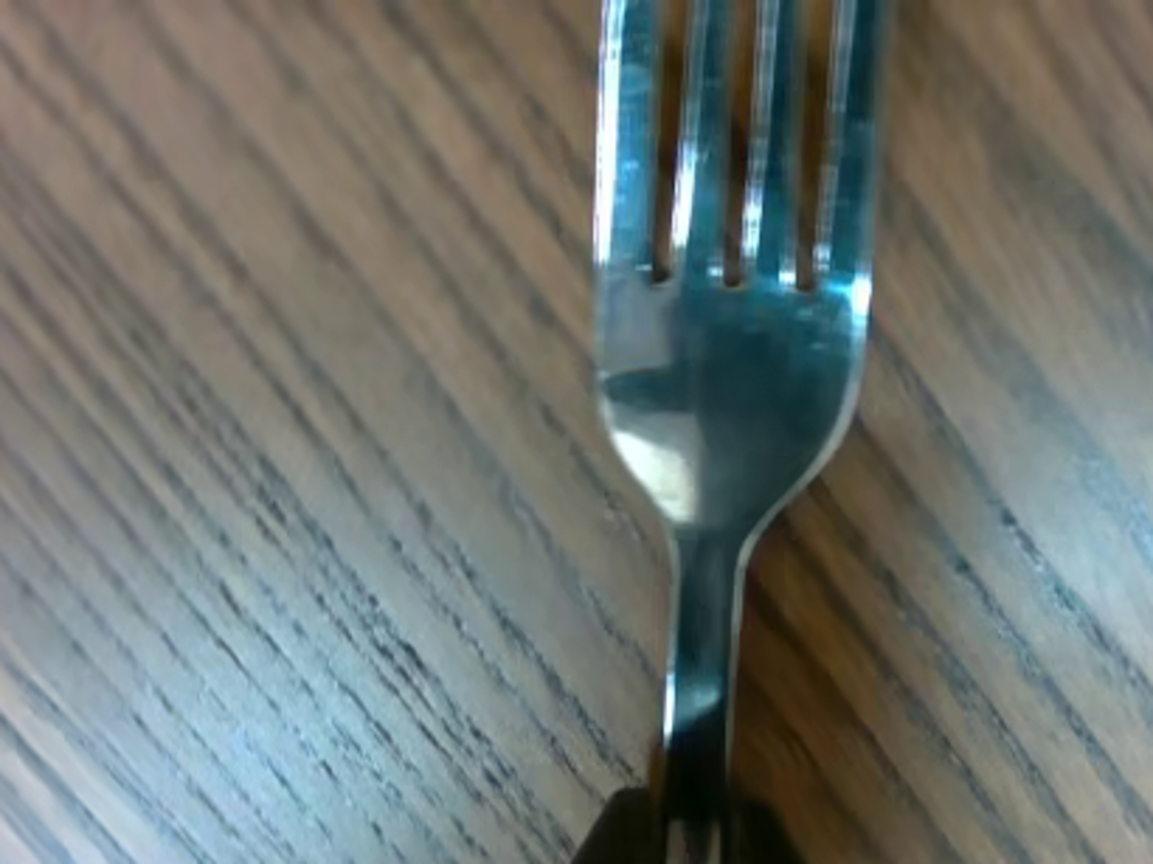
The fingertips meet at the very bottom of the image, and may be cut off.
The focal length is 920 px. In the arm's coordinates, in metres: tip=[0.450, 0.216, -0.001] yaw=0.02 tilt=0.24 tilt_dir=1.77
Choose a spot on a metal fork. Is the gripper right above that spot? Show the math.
Metal fork: pixel (729, 361)
Where the gripper would land: (689, 830)
Gap right in the image ~ 0.004 m
Gap up in the image ~ 0.049 m
Image right, in the arm's axes = (cos(yaw), sin(yaw)) = (cos(0.02), sin(0.02)) = (1.000, 0.020)
Image up, in the arm's axes = (-sin(yaw), cos(yaw)) = (-0.020, 1.000)
Move = gap right * image right + gap up * image up = 0.004 * (1.000, 0.020) + 0.049 * (-0.020, 1.000) = (0.003, 0.049) m
New position = tip + move = (0.450, 0.216) + (0.003, 0.049) = (0.453, 0.265) m
Length of the move = sqrt(0.003**2 + 0.049**2) = 0.049 m
Lined up (within 0.02 m)? 0.049 >= 0.02, so no
